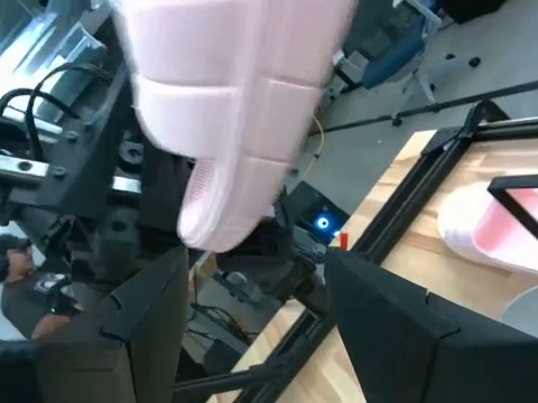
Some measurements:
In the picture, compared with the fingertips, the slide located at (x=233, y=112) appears higher.
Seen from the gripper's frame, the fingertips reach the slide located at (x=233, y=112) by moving 1.0 cm left, 4.2 cm up and 1.3 cm forward.
